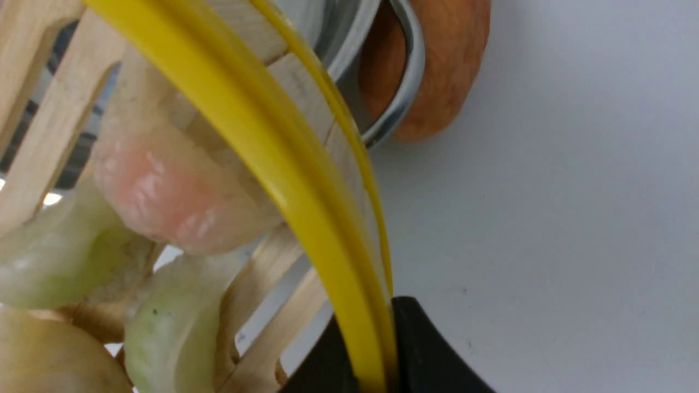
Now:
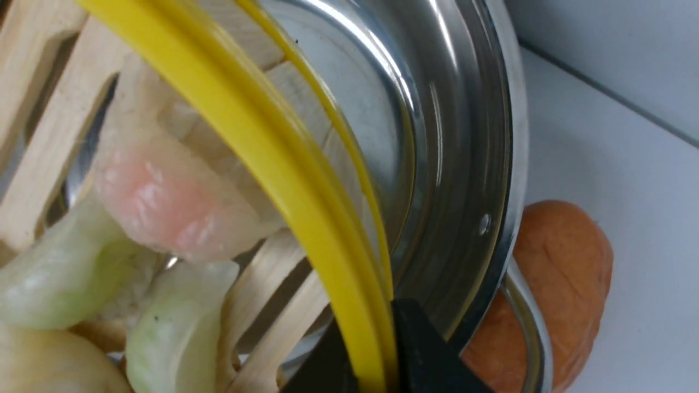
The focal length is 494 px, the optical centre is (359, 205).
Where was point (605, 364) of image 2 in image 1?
[494, 109]
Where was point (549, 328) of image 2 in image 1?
[422, 30]
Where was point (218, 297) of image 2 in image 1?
moved
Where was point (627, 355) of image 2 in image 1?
[513, 99]
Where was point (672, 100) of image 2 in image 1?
out of view
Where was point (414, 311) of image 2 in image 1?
on the gripper
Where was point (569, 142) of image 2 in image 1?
out of view
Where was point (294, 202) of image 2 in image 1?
moved
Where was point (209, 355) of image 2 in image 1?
moved
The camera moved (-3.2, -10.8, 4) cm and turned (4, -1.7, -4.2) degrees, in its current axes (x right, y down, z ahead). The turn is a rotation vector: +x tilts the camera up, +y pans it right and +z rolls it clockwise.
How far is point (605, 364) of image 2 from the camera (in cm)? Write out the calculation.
In image 1: (494, 109)
Lens distortion: small
Without the rotation = (494, 109) rotated by (-4, 1.7, 4.2) degrees = (514, 154)
Disparity in y = 154 - 364 = -210 px
Pixels from centre = 154 - 205 = -51 px
Depth = (focal length · move down - pixels from centre · move ahead) / disparity = (494 · (-10.8) - (-51) · 4) / (-210) = (-5335.2 - (-204)) / (-210) = -5131.2 / (-210) = 24.4 cm
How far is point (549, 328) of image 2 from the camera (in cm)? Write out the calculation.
In image 1: (422, 30)
Lens distortion: small
Without the rotation = (422, 30) rotated by (-4, 1.7, 4.2) degrees = (447, 73)
Disparity in y = 73 - 328 = -255 px
Pixels from centre = 73 - 205 = -132 px
Depth = (focal length · move down - pixels from centre · move ahead) / disparity = (494 · (-10.8) - (-132) · 4) / (-255) = (-5335.2 - (-528)) / (-255) = -4807.2 / (-255) = 18.9 cm
